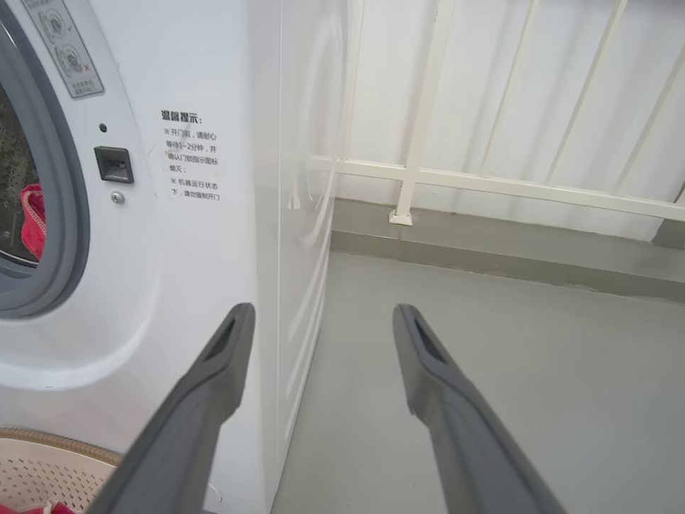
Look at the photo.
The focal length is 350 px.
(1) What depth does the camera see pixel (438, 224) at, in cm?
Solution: 126.5cm, roughly.
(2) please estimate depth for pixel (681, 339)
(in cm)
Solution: Pixel (681, 339) sits about 94.7cm away.
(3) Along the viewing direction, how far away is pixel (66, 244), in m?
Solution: Its depth is about 0.254m.
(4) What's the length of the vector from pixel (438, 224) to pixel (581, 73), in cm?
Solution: I get 58.4cm.
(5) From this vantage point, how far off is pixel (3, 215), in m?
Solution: It's roughly 0.526m from the lens.
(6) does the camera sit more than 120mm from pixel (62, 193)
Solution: Yes
